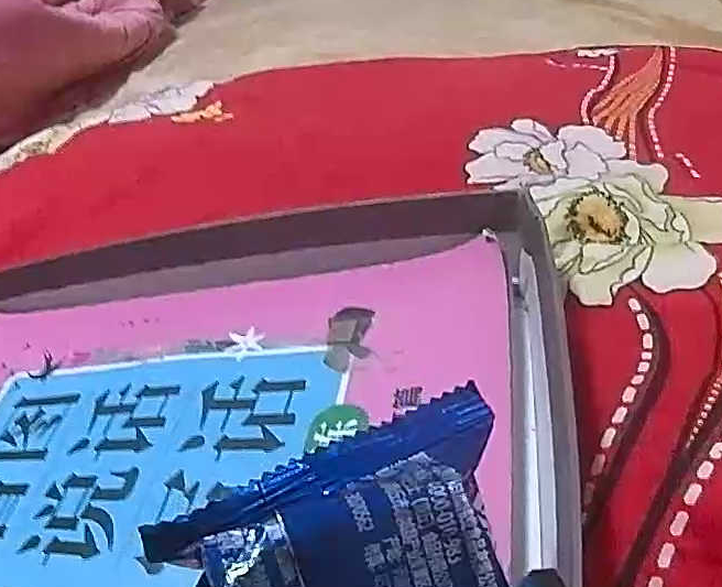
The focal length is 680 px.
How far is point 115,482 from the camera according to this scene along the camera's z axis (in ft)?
0.696

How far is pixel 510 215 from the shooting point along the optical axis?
262 millimetres

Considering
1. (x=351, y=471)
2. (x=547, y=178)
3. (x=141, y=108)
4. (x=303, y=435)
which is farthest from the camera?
(x=141, y=108)

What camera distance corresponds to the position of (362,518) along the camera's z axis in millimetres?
106

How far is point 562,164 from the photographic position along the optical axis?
358mm

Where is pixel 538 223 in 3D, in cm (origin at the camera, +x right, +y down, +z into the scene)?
(6.3, -2.6, 23.6)

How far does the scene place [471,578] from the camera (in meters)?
0.105

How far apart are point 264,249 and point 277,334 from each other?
4.9cm

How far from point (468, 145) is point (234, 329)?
0.629ft

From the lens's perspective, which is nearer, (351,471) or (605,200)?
(351,471)

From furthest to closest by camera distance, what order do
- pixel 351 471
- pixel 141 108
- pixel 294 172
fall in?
1. pixel 141 108
2. pixel 294 172
3. pixel 351 471

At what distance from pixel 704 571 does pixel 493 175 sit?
0.813ft

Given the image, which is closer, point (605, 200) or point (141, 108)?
point (605, 200)

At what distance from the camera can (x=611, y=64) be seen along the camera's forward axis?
48.1 cm

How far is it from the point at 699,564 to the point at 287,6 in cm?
115.7

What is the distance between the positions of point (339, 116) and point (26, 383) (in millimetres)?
291

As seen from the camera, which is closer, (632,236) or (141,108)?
(632,236)

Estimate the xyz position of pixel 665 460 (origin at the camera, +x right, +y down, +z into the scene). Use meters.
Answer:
(0.083, 0.043, 0.166)

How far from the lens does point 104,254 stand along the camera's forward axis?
0.310 metres

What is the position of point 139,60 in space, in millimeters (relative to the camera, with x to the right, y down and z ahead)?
(-354, -387, 1010)

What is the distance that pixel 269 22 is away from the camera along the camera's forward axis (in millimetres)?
994

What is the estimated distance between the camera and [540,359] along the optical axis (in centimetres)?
20.4

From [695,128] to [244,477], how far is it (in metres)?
0.335
